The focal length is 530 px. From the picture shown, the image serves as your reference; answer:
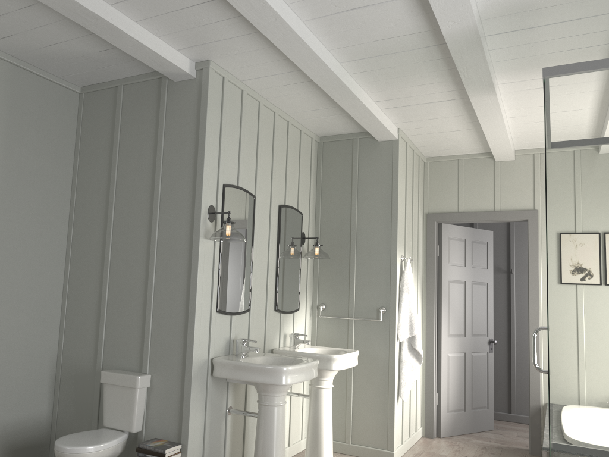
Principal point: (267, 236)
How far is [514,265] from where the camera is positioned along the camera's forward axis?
6.09m

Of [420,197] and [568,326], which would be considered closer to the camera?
[568,326]

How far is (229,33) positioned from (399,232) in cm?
235

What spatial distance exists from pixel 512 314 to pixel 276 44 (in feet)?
15.1

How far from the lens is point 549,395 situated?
218 cm

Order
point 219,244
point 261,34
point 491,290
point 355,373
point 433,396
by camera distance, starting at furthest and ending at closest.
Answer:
point 491,290 → point 433,396 → point 355,373 → point 219,244 → point 261,34

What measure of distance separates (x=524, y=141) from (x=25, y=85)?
413cm

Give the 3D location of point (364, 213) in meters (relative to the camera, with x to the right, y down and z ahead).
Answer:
(0.85, -0.20, 4.60)

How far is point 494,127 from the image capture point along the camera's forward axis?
411 centimetres

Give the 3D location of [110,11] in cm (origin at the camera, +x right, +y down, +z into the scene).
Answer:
(-82, -118, 275)

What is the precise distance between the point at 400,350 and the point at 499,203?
1.77 m

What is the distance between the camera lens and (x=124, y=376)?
3.24 metres

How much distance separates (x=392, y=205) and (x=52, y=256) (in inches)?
107

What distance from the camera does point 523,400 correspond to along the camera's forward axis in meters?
5.90

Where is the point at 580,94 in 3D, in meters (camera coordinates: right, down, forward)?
(1.34, -0.61, 2.25)

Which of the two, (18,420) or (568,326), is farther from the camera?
(18,420)

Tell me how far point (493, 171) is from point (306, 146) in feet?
6.25

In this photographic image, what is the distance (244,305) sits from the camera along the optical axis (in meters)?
3.67

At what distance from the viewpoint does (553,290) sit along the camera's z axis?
7.28 ft

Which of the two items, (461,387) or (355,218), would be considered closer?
(355,218)

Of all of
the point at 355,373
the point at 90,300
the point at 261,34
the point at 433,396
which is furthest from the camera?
the point at 433,396

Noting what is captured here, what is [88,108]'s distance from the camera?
3.87 m

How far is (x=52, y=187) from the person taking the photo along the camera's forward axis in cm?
369
